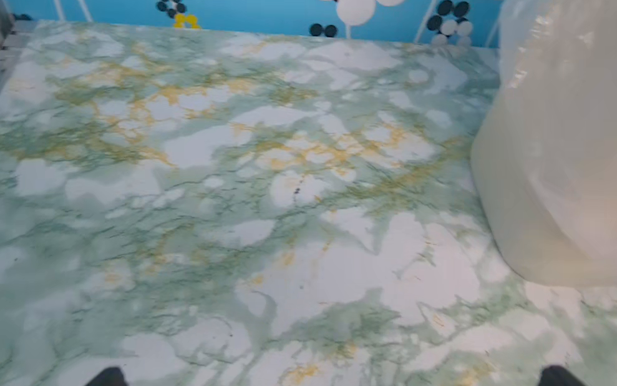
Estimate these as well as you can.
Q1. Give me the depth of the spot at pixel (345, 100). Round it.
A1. roughly 53 cm

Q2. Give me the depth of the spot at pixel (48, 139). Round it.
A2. roughly 44 cm

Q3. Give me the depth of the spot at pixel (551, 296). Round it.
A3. roughly 41 cm

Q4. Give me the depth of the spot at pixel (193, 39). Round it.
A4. roughly 55 cm

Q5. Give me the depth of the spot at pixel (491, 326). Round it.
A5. roughly 39 cm

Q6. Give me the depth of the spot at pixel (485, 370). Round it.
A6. roughly 37 cm

